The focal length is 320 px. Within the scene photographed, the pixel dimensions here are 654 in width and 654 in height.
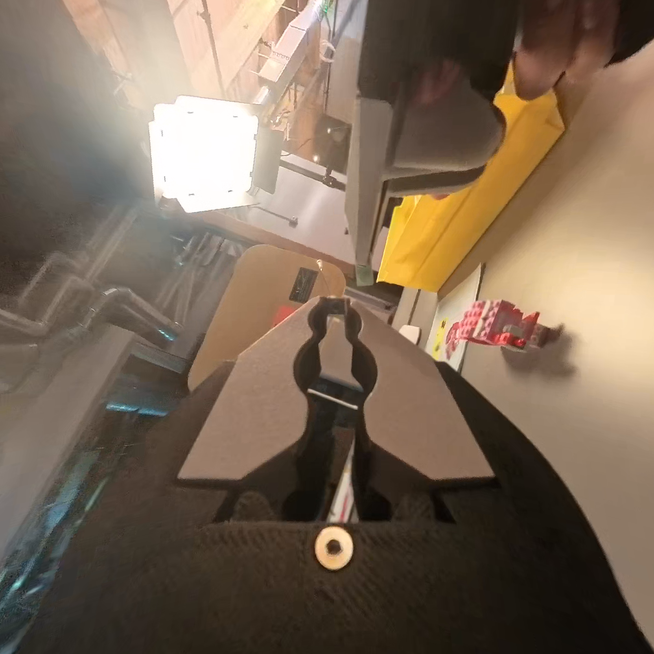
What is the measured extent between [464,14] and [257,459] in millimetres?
155

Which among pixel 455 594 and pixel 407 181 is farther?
pixel 407 181

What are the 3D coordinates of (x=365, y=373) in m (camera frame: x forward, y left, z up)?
(0.104, -0.013, -0.015)

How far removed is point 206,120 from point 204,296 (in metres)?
3.765

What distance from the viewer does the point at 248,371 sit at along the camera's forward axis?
0.301 feet

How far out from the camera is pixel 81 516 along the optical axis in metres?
3.749

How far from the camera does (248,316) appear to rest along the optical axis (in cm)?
63.6

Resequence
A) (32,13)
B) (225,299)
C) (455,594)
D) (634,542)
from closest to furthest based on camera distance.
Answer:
(455,594), (634,542), (225,299), (32,13)

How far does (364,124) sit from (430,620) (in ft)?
0.468

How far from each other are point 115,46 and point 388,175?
3.627m

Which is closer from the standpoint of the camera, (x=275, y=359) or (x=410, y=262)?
(x=275, y=359)

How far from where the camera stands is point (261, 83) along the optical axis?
432.5 centimetres

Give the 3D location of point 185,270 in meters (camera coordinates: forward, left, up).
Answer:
(3.772, 1.663, 0.659)

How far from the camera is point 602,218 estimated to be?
0.699 feet

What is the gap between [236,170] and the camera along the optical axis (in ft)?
3.016

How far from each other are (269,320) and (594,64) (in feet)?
1.814

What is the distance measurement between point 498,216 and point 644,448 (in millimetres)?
335

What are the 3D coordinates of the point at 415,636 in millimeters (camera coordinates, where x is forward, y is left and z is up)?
(41, -11, -41)

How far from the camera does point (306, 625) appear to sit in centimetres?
4.2

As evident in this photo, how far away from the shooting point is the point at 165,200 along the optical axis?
2972 mm

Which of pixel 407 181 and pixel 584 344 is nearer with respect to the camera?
pixel 407 181

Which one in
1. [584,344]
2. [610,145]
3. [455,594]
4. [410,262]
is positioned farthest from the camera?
[410,262]

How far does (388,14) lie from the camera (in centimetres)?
10.6
